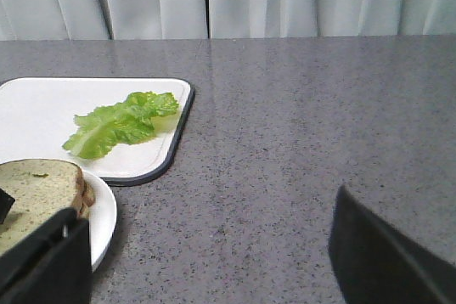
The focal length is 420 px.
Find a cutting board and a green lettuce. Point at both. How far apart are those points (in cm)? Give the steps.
Cutting board: pixel (24, 119), depth ≈ 56.6 cm
Green lettuce: pixel (126, 123), depth ≈ 50.8 cm
Gap in the image plane ≈ 14.7 cm
Depth gap = 56.6 - 50.8 = 5.8 cm
Total distance = √(gap in the image plane² + depth gap²) = √(14.7² + 5.8²) = 15.8 cm
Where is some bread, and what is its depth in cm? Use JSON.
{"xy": [44, 187], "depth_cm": 38.5}
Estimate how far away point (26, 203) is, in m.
0.367
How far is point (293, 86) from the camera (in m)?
0.612
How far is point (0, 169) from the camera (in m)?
0.411
